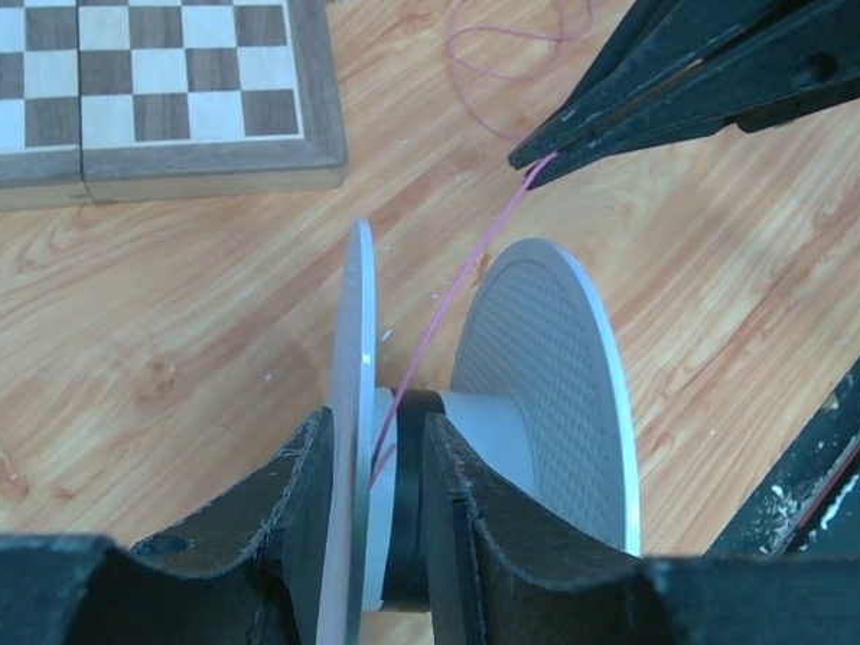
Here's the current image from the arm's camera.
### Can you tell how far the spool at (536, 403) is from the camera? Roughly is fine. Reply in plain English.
About 195 millimeters.

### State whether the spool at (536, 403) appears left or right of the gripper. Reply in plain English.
Right, no doubt.

